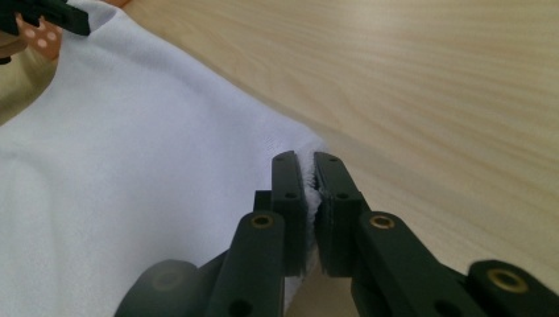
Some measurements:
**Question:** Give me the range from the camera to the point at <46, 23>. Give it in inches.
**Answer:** ~14.5 inches.

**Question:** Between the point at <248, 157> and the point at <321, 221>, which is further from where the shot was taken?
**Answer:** The point at <248, 157>.

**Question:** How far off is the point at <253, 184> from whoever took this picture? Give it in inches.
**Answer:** ~5.9 inches.

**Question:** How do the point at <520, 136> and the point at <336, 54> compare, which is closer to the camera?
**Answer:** The point at <520, 136>.

